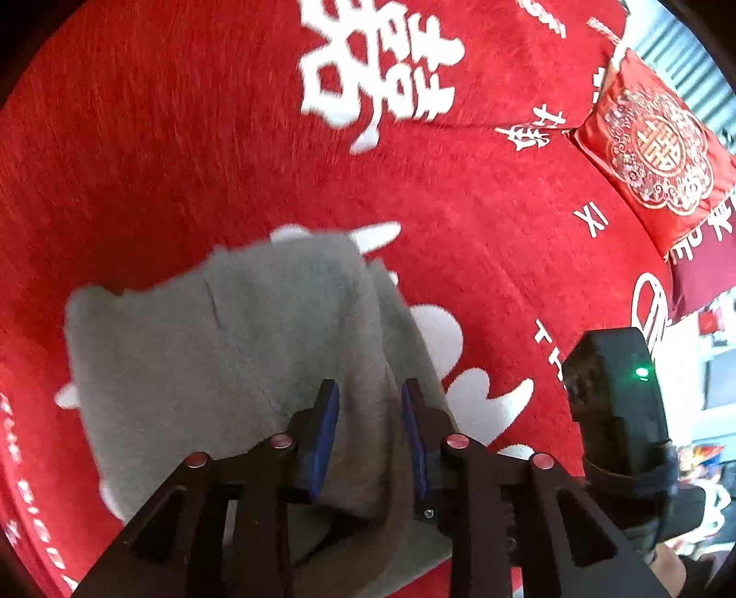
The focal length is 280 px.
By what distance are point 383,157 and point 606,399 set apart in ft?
0.91

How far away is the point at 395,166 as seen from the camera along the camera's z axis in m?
0.28

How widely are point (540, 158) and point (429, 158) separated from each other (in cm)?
24.4

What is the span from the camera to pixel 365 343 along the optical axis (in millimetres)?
159

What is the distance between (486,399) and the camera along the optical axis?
20.4 centimetres

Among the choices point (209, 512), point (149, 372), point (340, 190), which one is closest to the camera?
point (209, 512)

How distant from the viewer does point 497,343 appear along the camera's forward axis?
9.03 inches

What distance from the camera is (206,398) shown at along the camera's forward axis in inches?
5.47

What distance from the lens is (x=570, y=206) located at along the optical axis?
1.116 ft

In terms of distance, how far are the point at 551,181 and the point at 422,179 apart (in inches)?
9.57

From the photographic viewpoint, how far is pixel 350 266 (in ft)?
0.59

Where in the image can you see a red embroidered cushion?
(653, 152)

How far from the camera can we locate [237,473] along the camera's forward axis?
6.5 centimetres

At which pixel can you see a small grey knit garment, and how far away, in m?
(221,350), 0.155 m

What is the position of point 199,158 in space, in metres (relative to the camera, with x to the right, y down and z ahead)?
(-0.117, -0.106, 0.147)

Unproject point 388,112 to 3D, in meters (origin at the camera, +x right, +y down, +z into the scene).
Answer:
(0.016, -0.178, 0.206)

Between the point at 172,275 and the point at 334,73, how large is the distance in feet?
0.66

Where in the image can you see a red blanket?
(184, 138)

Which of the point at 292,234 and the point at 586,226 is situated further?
the point at 586,226
